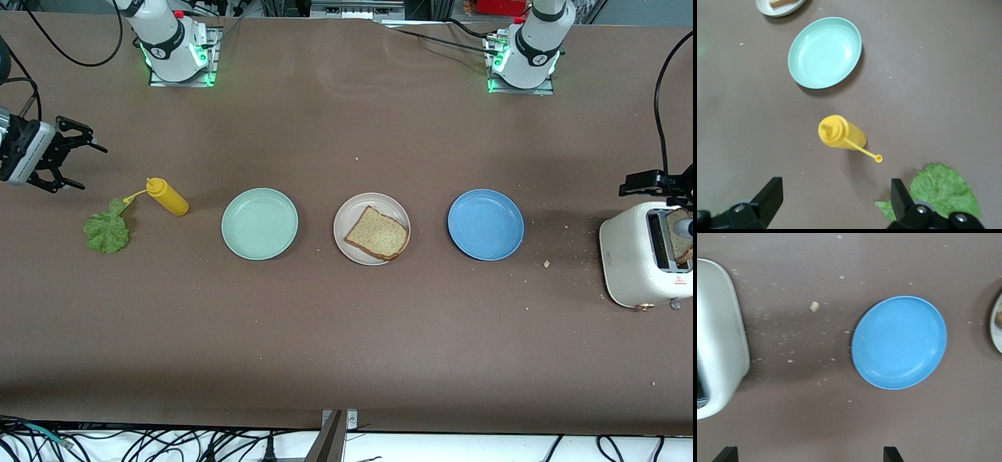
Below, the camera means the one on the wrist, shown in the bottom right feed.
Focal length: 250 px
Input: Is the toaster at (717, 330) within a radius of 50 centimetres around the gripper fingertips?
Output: yes
